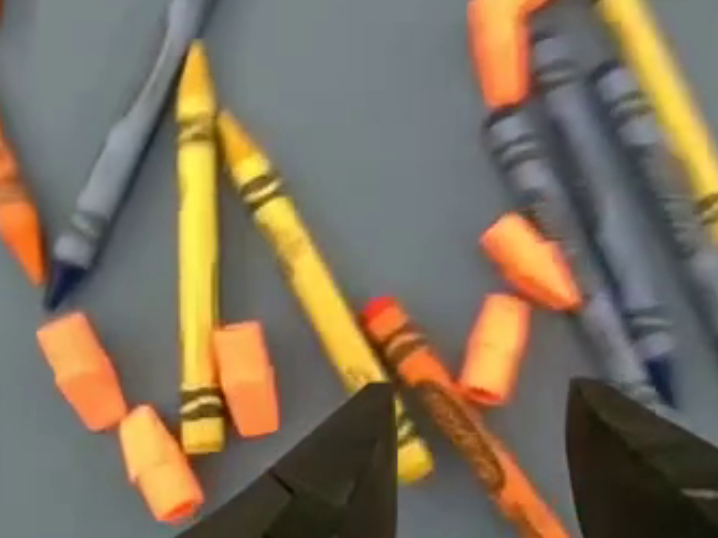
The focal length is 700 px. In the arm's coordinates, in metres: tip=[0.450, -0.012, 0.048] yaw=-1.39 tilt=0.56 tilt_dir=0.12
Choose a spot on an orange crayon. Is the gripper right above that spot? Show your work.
Orange crayon: at (448, 418)
Going straight down, the gripper lands at: (452, 426)
Gap right in the image ≈ -0.001 m
Gap up in the image ≈ 0.001 m
Image right, in the arm's axes = (cos(yaw), sin(yaw)) = (cos(-1.39), sin(-1.39)) = (0.180, -0.984)
Image up, in the arm's axes = (-sin(yaw), cos(yaw)) = (0.984, 0.180)
Move = gap right * image right + gap up * image up = -0.001 * (0.180, -0.984) + 0.001 * (0.984, 0.180) = (0.001, 0.001) m
Target = tip + move = (0.450, -0.012) + (0.001, 0.001) = (0.451, -0.011) m
Distance to move = sqrt(0.001^2 + 0.001^2) = 0.001 m
Lined up (within 0.02 m)? 0.001 < 0.02, so yes
